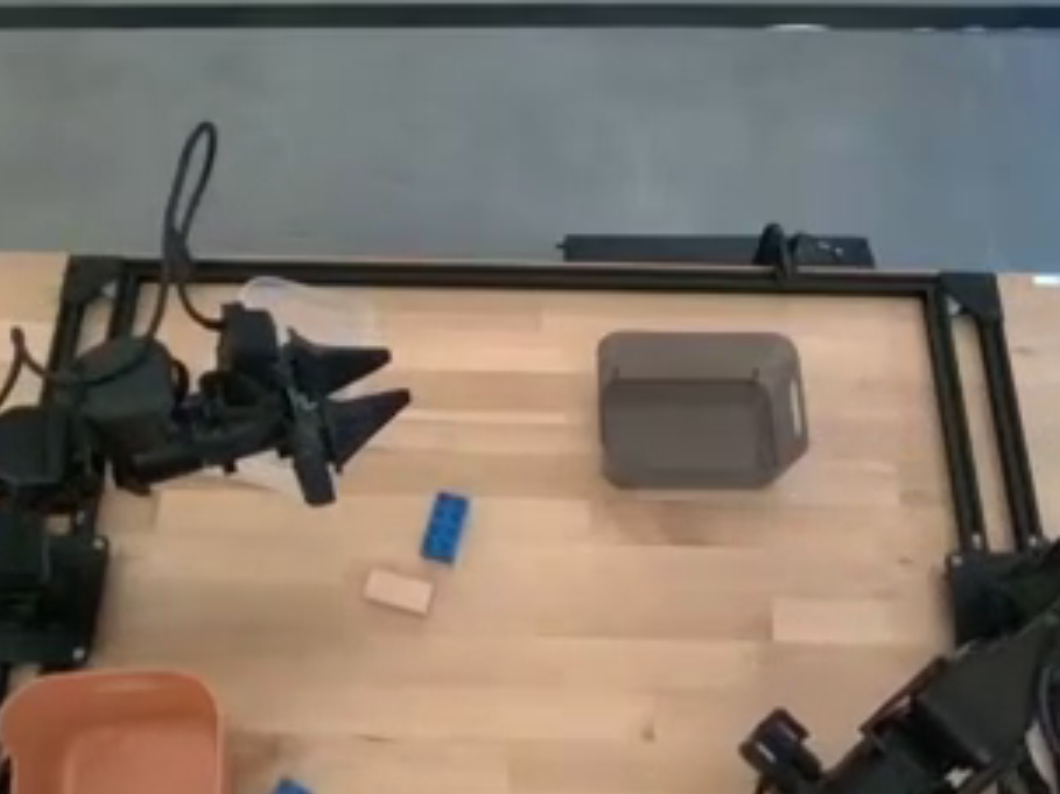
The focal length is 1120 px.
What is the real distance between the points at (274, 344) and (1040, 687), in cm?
55.2
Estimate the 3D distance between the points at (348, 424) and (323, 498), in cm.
6.4
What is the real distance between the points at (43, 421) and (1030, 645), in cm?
68.0
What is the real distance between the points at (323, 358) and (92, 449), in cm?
18.6
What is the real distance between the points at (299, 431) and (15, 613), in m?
0.367
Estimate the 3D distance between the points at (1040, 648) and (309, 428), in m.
0.498
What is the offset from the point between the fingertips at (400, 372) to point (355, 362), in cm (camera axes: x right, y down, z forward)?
-3.7, -0.9, 1.5
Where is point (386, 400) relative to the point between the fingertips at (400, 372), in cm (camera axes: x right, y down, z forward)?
-0.7, 2.3, -3.4
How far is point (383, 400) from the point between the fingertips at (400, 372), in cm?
4.4
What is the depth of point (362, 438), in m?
0.820
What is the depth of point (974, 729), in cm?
72.6
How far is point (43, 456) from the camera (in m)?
0.772
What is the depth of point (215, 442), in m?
0.796
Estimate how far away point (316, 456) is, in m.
0.751
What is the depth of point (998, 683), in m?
0.720
